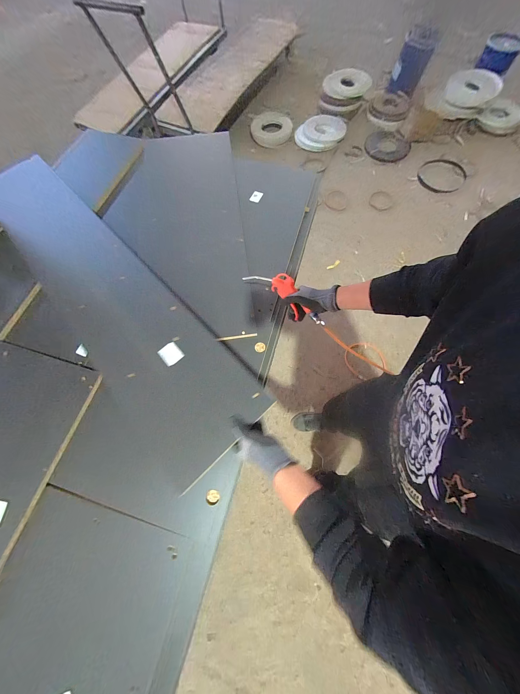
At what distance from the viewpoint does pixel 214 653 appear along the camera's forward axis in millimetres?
1033

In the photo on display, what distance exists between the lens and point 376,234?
6.054ft

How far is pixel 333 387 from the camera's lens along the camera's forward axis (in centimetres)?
144.0

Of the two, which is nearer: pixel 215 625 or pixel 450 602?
pixel 450 602

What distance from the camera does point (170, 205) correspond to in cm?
115.8

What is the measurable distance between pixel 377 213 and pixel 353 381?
58.91 inches

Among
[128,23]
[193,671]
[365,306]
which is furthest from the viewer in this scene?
[128,23]

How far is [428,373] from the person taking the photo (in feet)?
0.902

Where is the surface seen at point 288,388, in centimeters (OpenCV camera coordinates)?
(17.8, 25.9, 143.3)

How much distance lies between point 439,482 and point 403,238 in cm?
211.2

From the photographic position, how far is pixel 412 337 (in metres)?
1.432

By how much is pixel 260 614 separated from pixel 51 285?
1662 mm

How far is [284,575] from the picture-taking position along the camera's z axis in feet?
3.657

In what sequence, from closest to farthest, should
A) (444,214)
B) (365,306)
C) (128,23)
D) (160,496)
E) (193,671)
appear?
(365,306) < (160,496) < (193,671) < (128,23) < (444,214)

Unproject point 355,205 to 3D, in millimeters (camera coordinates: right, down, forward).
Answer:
(825, -1227, 1990)

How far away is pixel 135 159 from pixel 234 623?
217.2cm

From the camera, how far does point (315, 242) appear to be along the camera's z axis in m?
1.799

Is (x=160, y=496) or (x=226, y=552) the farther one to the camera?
(x=226, y=552)

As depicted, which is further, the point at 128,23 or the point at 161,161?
the point at 128,23

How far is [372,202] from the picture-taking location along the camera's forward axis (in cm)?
199.5

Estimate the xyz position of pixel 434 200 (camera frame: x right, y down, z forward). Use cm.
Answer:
(151.5, -126.9, 199.5)

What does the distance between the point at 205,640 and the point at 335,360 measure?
1.509m

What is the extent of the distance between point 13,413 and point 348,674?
5.611 ft
